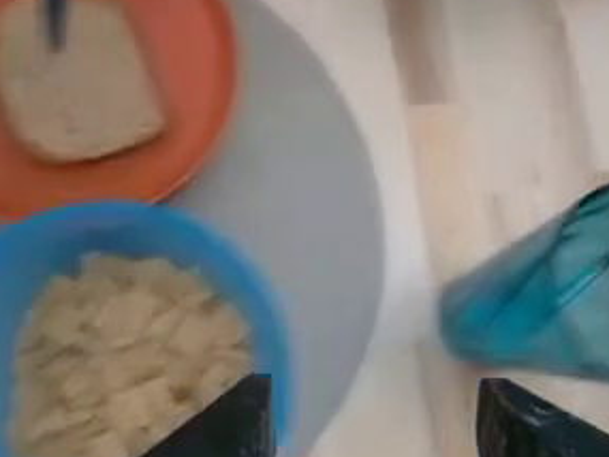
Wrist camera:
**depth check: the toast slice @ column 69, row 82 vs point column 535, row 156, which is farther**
I'd go with point column 535, row 156.

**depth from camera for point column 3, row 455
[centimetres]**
Depth: 34.5 cm.

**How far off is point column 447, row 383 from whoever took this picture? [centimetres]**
Maybe 42.3 cm.

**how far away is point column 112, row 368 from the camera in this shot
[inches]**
Depth: 14.0 in.

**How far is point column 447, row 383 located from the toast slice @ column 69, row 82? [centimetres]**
approx 28.5 cm

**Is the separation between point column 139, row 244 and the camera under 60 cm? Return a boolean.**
True

